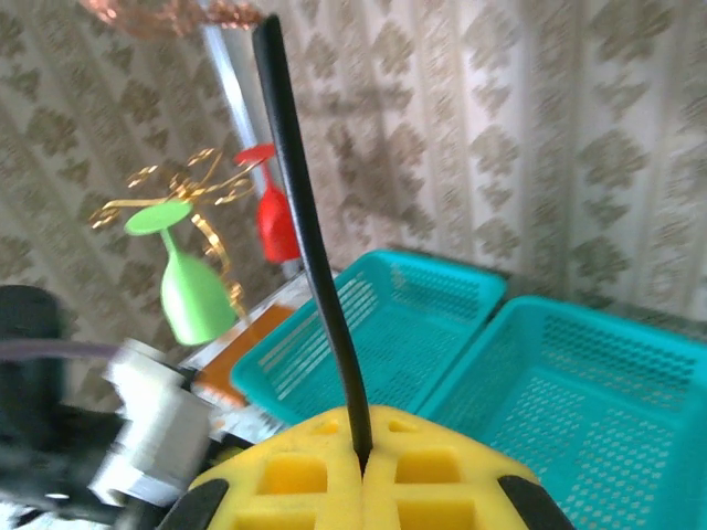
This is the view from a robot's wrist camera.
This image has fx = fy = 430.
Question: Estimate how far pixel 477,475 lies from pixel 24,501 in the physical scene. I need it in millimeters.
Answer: 283mm

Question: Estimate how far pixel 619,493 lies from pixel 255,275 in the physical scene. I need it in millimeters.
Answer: 757mm

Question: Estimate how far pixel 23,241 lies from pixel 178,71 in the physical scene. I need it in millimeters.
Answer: 371mm

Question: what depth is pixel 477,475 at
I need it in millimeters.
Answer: 64mm

